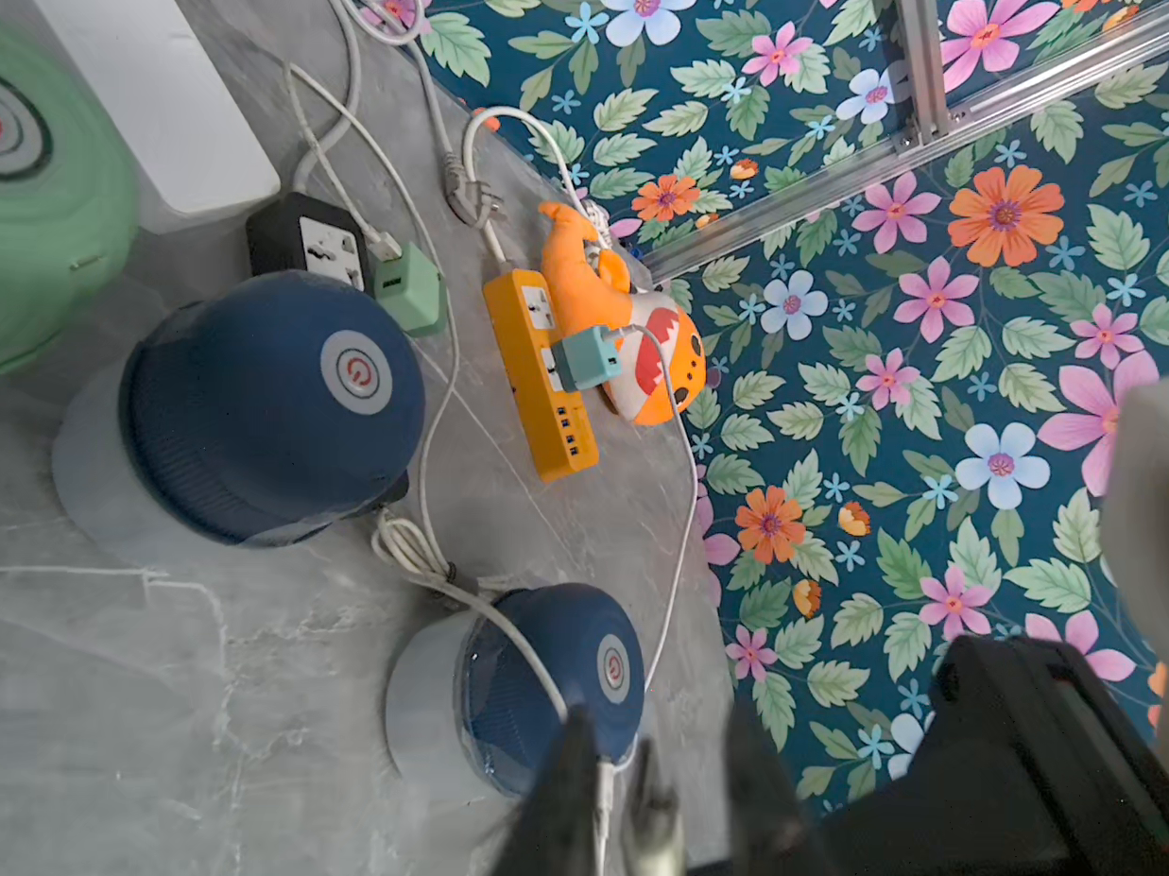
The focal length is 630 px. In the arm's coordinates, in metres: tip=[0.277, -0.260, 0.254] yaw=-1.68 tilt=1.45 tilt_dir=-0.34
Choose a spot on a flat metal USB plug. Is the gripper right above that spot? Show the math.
Flat metal USB plug: at (650, 822)
Where the gripper would land: (672, 730)
Gap right in the picture ≈ 0.002 m
Gap up in the picture ≈ -0.010 m
Picture right, in the arm's axes = (cos(yaw), sin(yaw)) = (cos(-1.68), sin(-1.68)) = (-0.109, -0.994)
Picture up, in the arm's axes = (-sin(yaw), cos(yaw)) = (0.994, -0.109)
Move = gap right × picture right + gap up × picture up = 0.002 × (-0.109, -0.994) + (-0.010) × (0.994, -0.109) = (-0.010, -0.001) m
Goal = tip + move = (0.277, -0.260) + (-0.010, -0.001) = (0.267, -0.261) m
Distance to move = √((-0.010)² + (-0.001)²) = 0.010 m
Lined up (within 0.02 m)? 0.010 < 0.02, so yes
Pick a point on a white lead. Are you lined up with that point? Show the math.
White lead: at (512, 634)
Where the gripper would land: (672, 730)
Gap right in the picture ≈ 0.117 m, ignoring height (the point only appears left of the landing spot because of the viewpoint)
Gap up in the picture ≈ 0.103 m
Picture right, in the arm's axes = (cos(yaw), sin(yaw)) = (cos(-1.68), sin(-1.68)) = (-0.109, -0.994)
Picture up, in the arm's axes = (-sin(yaw), cos(yaw)) = (0.994, -0.109)
Move = gap right × picture right + gap up × picture up = 0.117 × (-0.109, -0.994) + 0.103 × (0.994, -0.109) = (0.090, -0.128) m
Goal = tip + move = (0.277, -0.260) + (0.090, -0.128) = (0.367, -0.388) m
Distance to move = √(0.090² + (-0.128)²) = 0.156 m
Lined up (within 0.02 m)? 0.156 ≥ 0.02, so no
